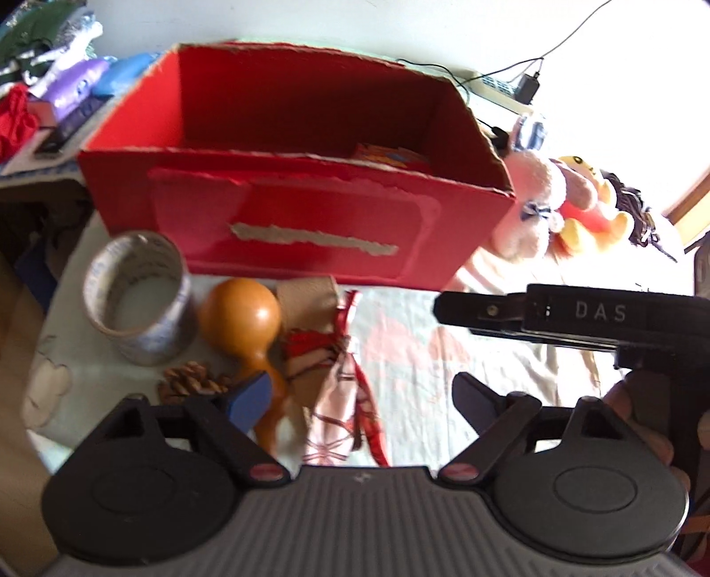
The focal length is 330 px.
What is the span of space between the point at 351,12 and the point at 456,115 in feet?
1.474

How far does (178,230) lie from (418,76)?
0.274m

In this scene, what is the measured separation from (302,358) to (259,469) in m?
0.166

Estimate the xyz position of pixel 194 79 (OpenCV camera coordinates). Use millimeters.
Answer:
(-178, -226, 256)

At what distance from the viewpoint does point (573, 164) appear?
1.233 feet

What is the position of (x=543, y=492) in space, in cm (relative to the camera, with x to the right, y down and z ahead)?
(3.5, 3.8, 4.8)

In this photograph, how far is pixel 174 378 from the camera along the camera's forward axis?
0.622 ft

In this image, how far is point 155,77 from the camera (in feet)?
0.658

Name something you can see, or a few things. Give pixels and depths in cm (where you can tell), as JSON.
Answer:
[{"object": "open box", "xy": [289, 221], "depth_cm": 21.2}, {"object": "gourd", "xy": [242, 321]}, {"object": "tasselled cloth", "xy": [341, 386], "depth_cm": 21.1}]

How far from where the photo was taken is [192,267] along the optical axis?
246 mm

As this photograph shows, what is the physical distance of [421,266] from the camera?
0.882 feet

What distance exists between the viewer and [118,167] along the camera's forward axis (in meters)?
0.150

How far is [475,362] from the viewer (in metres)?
0.282

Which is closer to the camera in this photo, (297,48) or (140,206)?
(140,206)

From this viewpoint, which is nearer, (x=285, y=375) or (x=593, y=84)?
(x=285, y=375)

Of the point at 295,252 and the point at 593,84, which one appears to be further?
the point at 593,84

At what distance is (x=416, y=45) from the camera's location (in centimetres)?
55.9

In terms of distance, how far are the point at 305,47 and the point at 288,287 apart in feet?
0.787
